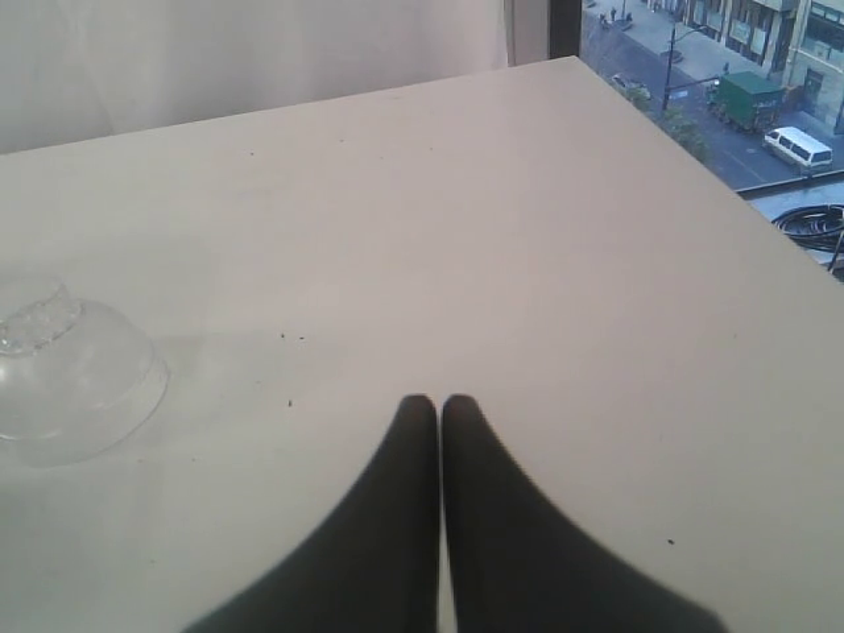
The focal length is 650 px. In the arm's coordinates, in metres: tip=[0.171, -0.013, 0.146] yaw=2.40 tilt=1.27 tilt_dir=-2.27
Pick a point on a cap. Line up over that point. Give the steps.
Cap: at (66, 368)
Going straight down, the gripper lands: below the image
Offset right in the image ≈ -0.196 m
Offset up in the image ≈ 0.168 m
Image right, in the arm's axes = (cos(yaw), sin(yaw)) = (cos(2.40), sin(2.40)) = (-0.737, 0.675)
Image up, in the arm's axes = (-sin(yaw), cos(yaw)) = (-0.675, -0.737)
Move = offset right × image right + offset up × image up = -0.196 × (-0.737, 0.675) + 0.168 × (-0.675, -0.737) = (0.031, -0.256) m
Goal = tip + move = (0.171, -0.013) + (0.031, -0.256) = (0.202, -0.269) m
Length of the move = √(0.031² + (-0.256)²) = 0.258 m
Lined up already (within 0.02 m)? 0.258 ≥ 0.02, so no
